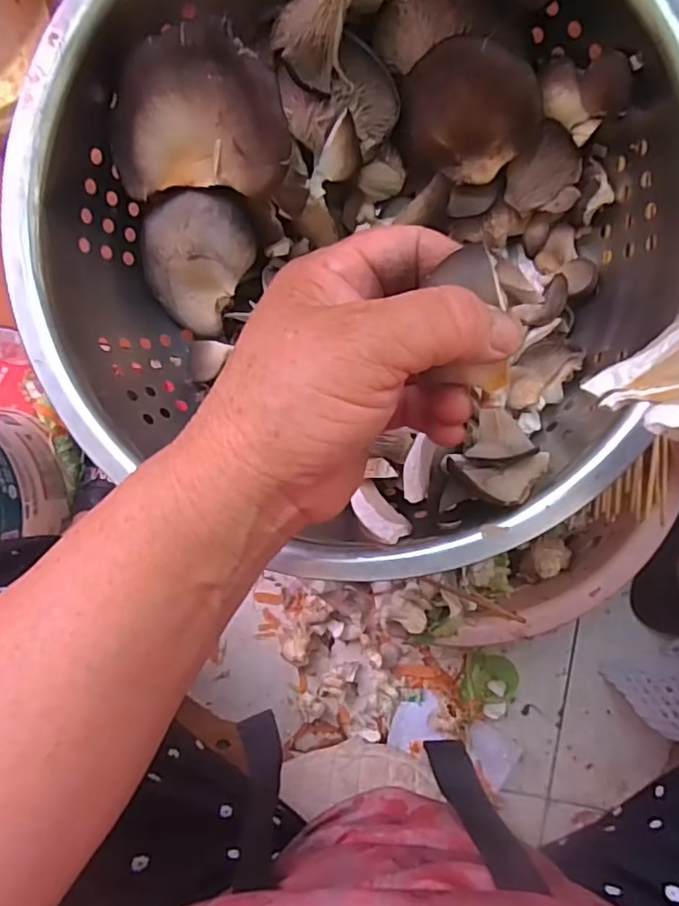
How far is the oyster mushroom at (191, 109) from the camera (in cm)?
31.6
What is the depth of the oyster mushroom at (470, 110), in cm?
34.6
